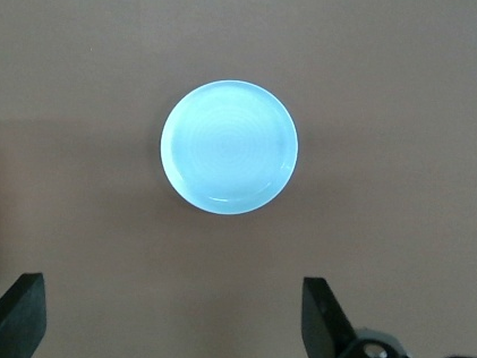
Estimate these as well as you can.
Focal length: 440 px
For the fingers to line up with the blue plate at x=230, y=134, the hand should shift 48 mm to the right.
The fingertips would come level with the blue plate after a forward move of 441 mm.
